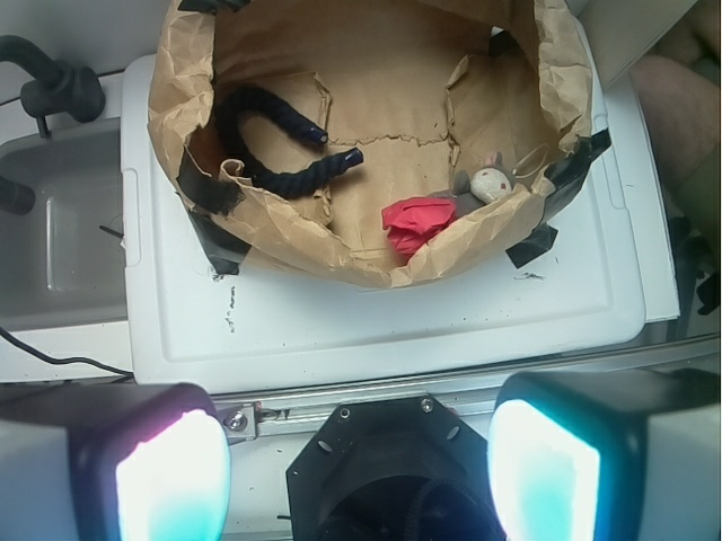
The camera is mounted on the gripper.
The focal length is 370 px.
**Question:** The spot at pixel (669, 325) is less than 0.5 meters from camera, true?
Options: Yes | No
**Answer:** Yes

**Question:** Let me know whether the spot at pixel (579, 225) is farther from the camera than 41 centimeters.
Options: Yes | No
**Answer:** No

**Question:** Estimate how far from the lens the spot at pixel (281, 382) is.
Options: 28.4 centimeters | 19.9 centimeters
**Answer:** 28.4 centimeters

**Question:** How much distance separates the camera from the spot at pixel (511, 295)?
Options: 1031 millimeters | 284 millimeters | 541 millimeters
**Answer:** 284 millimeters

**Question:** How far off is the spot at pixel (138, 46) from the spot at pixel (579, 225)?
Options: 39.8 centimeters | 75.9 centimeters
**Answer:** 39.8 centimeters

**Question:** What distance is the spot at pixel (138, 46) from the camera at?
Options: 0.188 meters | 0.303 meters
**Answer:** 0.303 meters

